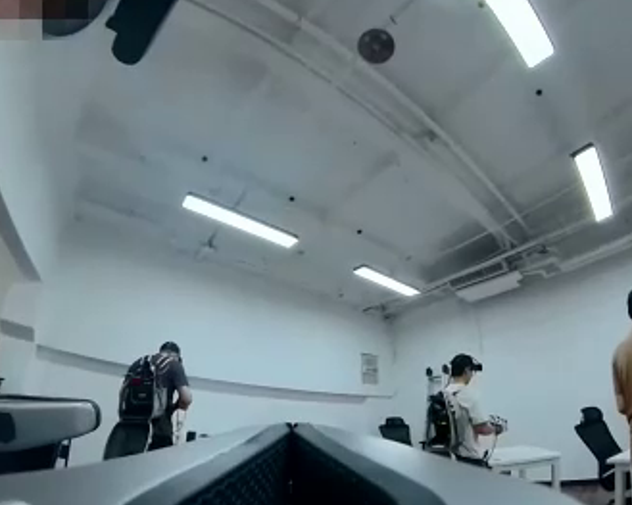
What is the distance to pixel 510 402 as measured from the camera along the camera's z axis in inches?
120.56

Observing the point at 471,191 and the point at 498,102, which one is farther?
the point at 471,191

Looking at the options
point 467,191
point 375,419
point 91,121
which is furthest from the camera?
point 375,419

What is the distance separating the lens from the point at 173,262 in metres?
3.314

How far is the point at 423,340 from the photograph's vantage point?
4481 millimetres

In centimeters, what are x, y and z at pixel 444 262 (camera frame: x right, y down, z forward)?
(191.5, 11.8, 415.4)

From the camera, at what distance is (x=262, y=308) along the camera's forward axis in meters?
3.806

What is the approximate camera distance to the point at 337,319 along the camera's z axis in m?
4.514

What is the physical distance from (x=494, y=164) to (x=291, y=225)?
2.341 meters

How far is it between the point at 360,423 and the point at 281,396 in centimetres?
145.7

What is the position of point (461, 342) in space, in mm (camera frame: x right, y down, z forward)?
(2185, 1297, 3947)

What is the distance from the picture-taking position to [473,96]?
2188 mm

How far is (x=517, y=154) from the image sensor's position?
2.623 meters

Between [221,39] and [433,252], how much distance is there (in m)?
3.511

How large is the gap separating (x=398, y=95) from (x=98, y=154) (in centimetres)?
276.2

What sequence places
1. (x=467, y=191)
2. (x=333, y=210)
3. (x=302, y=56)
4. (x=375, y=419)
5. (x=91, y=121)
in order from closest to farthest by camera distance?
1. (x=302, y=56)
2. (x=91, y=121)
3. (x=467, y=191)
4. (x=333, y=210)
5. (x=375, y=419)

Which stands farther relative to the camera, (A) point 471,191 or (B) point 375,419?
(B) point 375,419

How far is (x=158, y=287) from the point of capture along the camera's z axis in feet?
10.101

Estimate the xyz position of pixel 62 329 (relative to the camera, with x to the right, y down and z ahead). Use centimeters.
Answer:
(-257.7, 72.8, 227.0)

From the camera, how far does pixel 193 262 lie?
11.346ft

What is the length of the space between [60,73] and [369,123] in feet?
7.764

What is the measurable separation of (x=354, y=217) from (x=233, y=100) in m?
1.841
